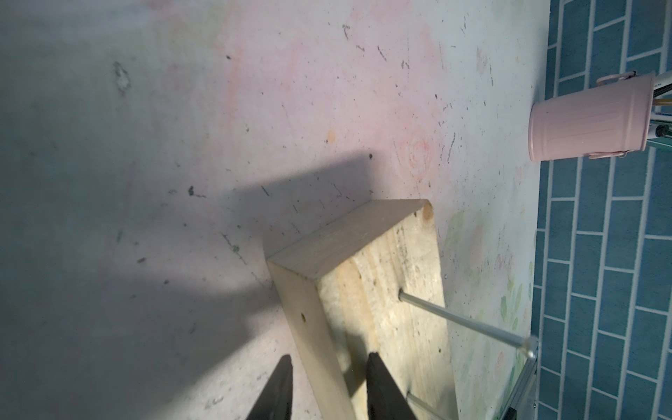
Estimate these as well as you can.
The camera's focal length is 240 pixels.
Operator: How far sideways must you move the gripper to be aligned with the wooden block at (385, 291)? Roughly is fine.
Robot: 1 inch to the right
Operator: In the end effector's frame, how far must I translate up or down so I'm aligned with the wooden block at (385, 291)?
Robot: up: 2.1 cm
